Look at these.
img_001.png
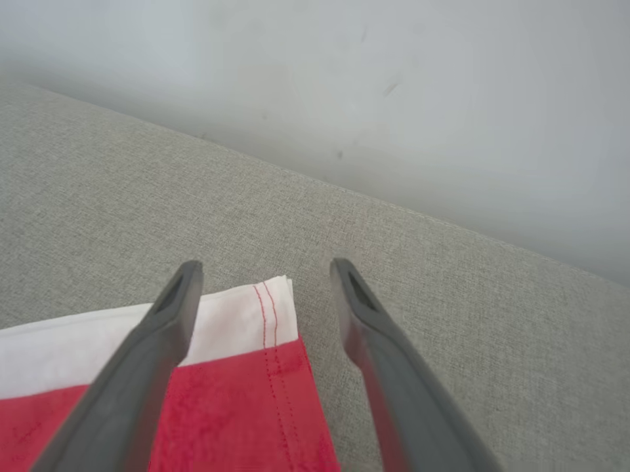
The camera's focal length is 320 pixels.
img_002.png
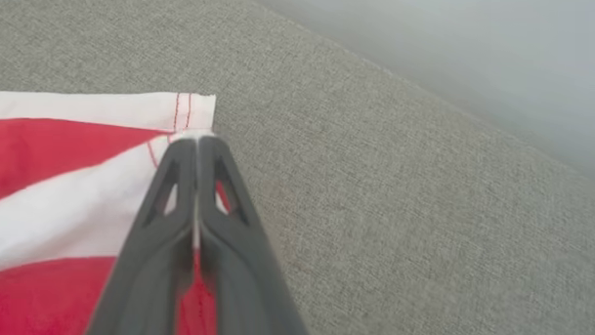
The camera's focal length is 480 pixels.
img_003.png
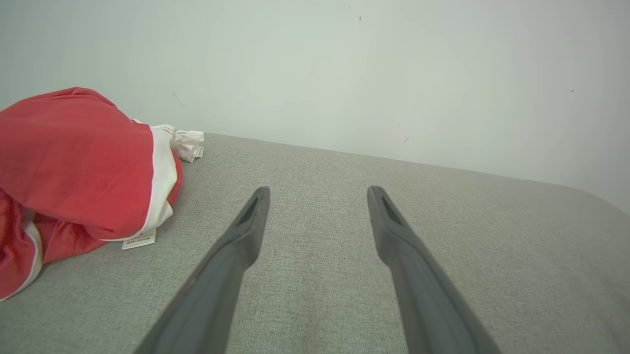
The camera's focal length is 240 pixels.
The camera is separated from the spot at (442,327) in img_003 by 0.056m.
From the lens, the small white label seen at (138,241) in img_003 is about 0.213m away.
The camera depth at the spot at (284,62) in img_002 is 0.233m.
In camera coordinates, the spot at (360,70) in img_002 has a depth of 0.241m.
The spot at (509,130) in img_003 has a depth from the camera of 0.604m.
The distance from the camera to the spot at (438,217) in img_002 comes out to 0.210m.
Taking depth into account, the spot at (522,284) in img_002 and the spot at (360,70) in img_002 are 0.115m apart.
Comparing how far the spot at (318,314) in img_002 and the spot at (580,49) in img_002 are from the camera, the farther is the spot at (580,49) in img_002.
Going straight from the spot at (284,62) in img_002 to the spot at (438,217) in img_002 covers 0.098m.
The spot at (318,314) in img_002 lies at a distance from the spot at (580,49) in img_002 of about 0.271m.
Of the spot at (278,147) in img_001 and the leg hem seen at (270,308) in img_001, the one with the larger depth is the spot at (278,147) in img_001.
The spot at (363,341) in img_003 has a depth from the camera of 0.176m.
